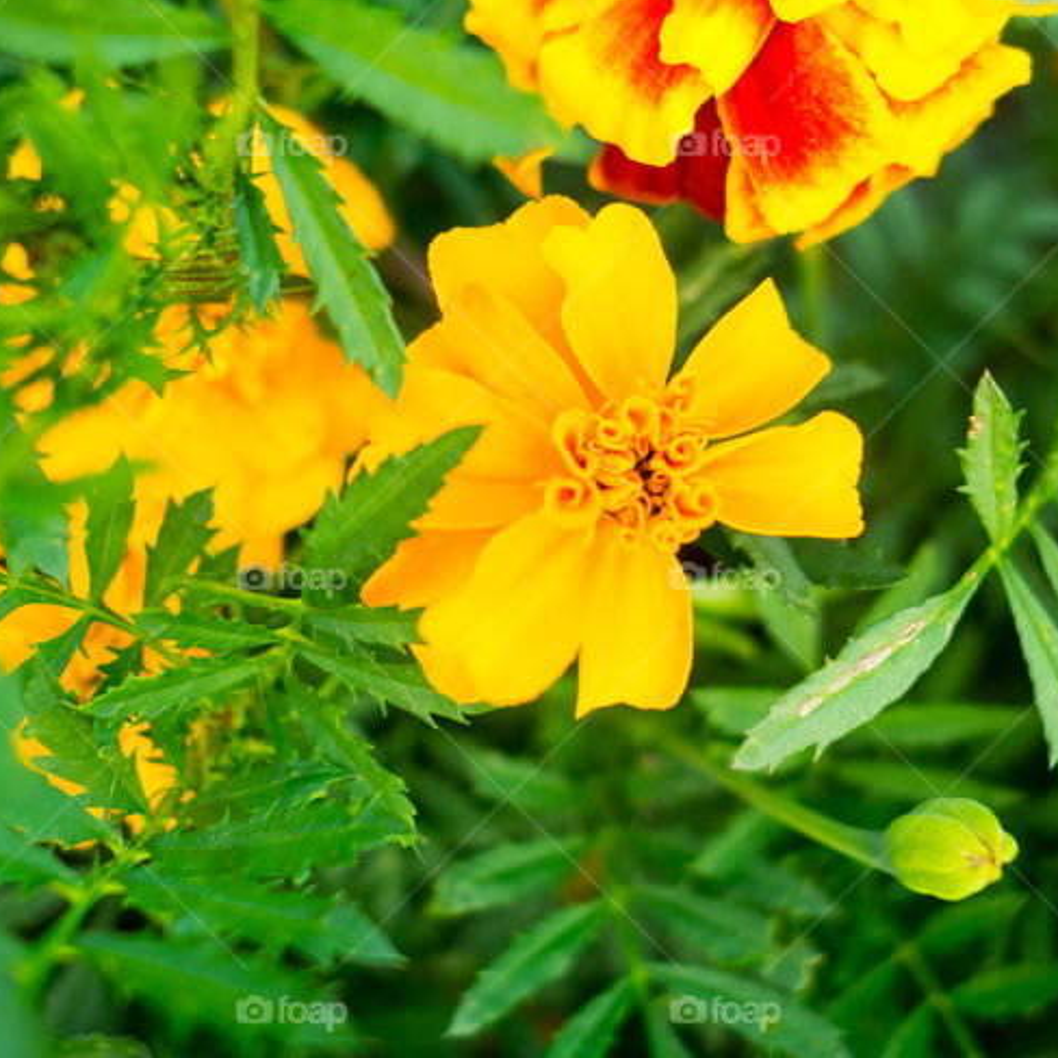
[request] Ignore everything else; how wide is the single yellow bloom?
[reply] 1.7 inches.
